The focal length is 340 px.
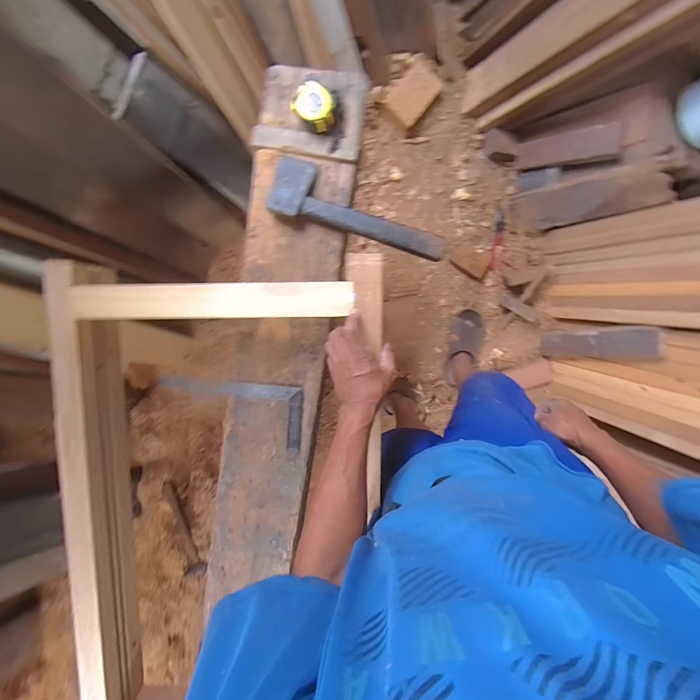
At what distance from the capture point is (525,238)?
1.121m

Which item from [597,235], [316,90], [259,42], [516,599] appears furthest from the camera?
[597,235]

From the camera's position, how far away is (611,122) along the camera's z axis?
85.2 centimetres

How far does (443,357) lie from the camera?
123.2cm

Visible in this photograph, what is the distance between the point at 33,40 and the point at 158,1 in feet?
0.735

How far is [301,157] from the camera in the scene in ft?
2.034

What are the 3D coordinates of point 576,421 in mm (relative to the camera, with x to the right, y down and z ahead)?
(363, 114, 547)

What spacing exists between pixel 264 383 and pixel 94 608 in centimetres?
50.3

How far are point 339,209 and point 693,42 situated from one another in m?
1.077

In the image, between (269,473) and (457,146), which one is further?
(457,146)

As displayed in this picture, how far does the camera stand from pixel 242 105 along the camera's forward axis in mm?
808

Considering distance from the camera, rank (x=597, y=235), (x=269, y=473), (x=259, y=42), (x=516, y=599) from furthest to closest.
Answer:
(x=597, y=235)
(x=259, y=42)
(x=269, y=473)
(x=516, y=599)

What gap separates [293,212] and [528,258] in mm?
863

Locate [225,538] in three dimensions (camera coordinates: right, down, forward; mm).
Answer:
(-257, 389, 707)

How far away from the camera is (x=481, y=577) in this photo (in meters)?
0.244

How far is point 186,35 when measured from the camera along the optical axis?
682 mm

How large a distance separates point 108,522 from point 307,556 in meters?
0.504

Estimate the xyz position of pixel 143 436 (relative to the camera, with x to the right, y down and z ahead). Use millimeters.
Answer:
(-611, 256, 1010)

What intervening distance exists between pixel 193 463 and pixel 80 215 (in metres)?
0.715

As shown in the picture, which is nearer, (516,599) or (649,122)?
(516,599)

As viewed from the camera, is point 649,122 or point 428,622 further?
point 649,122

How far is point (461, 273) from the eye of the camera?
1.163 m

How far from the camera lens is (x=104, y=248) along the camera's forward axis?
78.9cm
